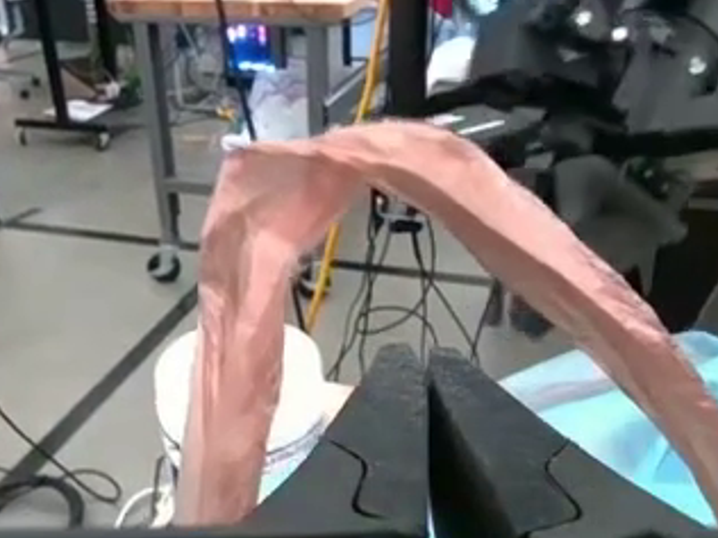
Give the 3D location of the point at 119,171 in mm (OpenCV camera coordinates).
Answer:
(-1200, -489, 3683)

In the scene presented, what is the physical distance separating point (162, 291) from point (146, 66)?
77.2 centimetres

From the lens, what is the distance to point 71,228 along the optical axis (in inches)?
122.06

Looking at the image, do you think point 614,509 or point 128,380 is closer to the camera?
point 614,509

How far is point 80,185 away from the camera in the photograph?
3.535 metres

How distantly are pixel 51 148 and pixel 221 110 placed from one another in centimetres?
95.2

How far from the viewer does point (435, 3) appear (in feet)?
2.848

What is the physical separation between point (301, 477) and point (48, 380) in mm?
2307

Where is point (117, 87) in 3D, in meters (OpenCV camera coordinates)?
(-1.423, -1.068, 4.312)

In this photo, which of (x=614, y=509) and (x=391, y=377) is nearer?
(x=614, y=509)

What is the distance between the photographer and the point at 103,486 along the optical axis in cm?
176.4

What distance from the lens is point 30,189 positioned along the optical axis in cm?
348.7

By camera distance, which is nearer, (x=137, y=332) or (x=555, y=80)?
(x=555, y=80)

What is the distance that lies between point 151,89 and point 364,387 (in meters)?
2.470

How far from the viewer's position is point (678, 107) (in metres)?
0.283

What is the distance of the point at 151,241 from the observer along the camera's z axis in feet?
9.766

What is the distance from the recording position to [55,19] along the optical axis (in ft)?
13.000

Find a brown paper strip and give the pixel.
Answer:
(512, 228)
